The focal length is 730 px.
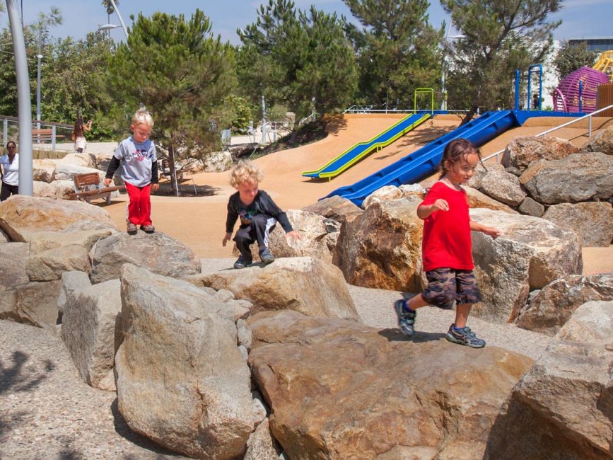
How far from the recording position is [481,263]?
668 cm

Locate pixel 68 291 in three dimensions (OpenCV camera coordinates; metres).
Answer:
(-1.99, 0.51, 6.07)

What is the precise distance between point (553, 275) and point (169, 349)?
148 inches

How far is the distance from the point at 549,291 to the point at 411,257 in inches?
56.6

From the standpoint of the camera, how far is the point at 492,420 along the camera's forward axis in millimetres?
3808

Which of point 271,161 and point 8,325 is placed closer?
point 8,325

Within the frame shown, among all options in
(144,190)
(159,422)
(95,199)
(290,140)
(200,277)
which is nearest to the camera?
(159,422)

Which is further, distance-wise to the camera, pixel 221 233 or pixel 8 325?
pixel 221 233

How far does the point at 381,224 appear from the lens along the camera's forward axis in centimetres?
751

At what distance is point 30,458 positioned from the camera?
13.7 ft

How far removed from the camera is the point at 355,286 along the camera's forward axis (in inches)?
301

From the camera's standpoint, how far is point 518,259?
6534 millimetres

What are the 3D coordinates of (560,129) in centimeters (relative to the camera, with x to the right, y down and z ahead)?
(615, -243, 1763)

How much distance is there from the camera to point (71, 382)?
5.21m

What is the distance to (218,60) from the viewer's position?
64.8 feet

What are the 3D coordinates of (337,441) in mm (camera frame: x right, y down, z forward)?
(169, 1154, 3958)

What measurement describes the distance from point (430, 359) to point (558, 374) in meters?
1.06

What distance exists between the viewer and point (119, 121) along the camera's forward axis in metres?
19.0

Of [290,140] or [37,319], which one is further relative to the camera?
[290,140]

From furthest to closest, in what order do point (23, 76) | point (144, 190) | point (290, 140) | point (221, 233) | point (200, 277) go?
point (290, 140) → point (221, 233) → point (23, 76) → point (144, 190) → point (200, 277)

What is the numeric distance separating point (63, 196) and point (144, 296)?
509 inches

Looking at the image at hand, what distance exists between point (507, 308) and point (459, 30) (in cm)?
1836

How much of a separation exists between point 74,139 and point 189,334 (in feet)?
75.8
